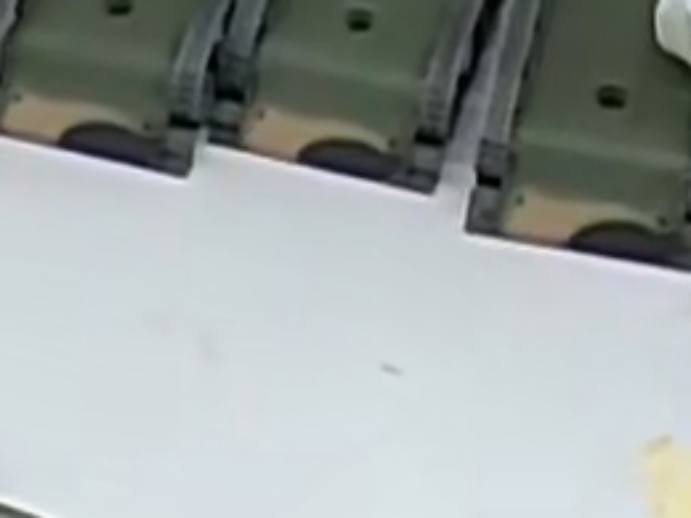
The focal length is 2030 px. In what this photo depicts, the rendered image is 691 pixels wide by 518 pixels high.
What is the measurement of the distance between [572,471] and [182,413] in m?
0.065

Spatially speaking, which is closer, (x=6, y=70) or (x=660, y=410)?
(x=660, y=410)

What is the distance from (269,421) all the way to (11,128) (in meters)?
0.080

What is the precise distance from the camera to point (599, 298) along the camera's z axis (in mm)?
349

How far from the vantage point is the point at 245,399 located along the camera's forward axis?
1.113ft

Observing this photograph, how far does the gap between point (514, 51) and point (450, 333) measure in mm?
54

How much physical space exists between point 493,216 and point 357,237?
2.4cm

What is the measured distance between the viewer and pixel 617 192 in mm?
355

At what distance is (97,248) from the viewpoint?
36.1 centimetres

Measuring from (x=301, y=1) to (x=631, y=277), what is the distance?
8.2 centimetres

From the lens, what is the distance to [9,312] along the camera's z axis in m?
0.352

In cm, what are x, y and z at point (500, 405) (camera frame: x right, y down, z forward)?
(2.6, 2.4, 33.5)

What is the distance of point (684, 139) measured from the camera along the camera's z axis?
356 millimetres

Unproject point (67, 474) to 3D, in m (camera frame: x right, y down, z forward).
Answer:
(-0.045, 0.035, 0.329)

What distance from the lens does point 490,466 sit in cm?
32.8

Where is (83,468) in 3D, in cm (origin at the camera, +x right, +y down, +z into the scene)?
(-4.2, 3.4, 33.0)

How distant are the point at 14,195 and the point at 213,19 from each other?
0.157ft

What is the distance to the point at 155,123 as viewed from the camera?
367 millimetres

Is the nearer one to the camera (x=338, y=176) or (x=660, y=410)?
(x=660, y=410)

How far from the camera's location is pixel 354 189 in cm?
36.5
